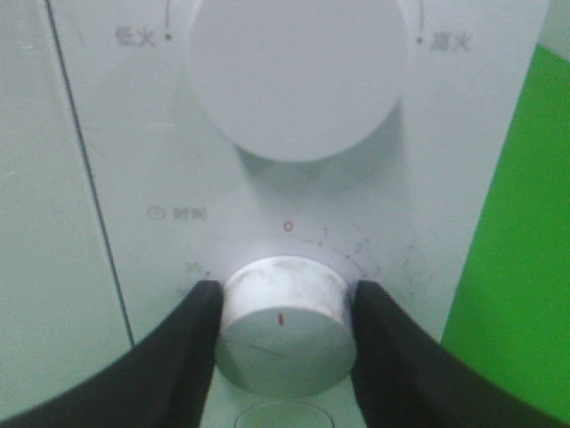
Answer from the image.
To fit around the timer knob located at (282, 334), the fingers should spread 3 cm.
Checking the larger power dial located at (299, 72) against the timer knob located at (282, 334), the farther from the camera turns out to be the timer knob.
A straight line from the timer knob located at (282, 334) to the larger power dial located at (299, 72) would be 6 cm long.
